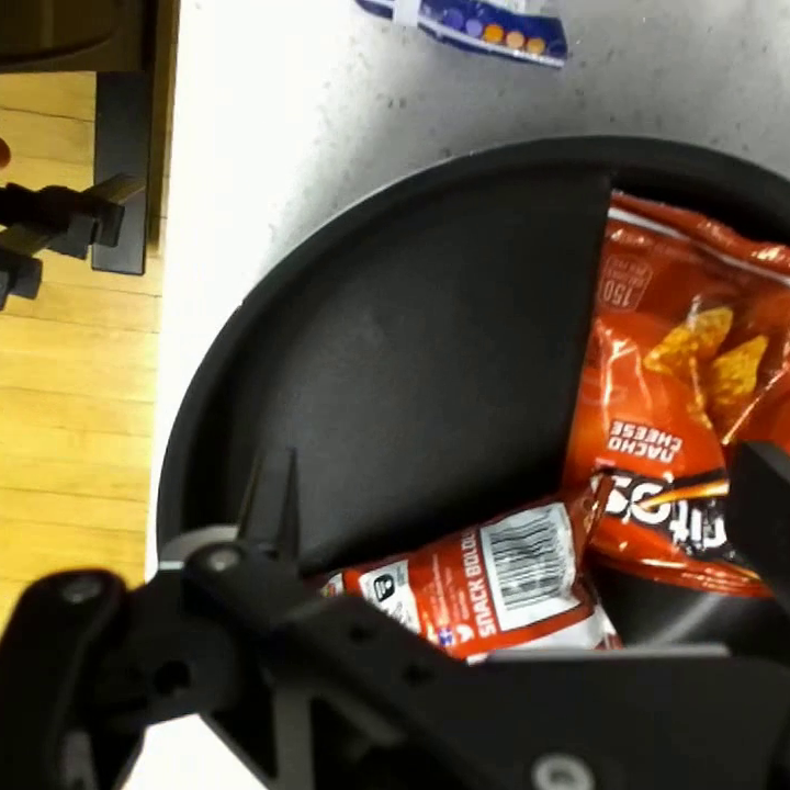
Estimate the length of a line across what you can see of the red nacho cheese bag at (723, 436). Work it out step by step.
Physical size ≈ 13.2 cm
Endpoints: (691, 586), (765, 243)
Apparent size = √((765 - 691)² + (586 - 243)²) = 351 px
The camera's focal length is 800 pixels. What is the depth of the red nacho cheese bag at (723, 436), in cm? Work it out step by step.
Depth = focal length · physical size / apparent size = 800 · 13.2 / 351 = 30.1 cm
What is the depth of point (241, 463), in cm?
32.1
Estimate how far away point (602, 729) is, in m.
0.083
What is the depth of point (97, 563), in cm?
143.7
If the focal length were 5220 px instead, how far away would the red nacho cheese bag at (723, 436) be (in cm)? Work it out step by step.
Depth = focal length · physical size / apparent size = 5220 · 13.2 / 351 = 196.3 cm
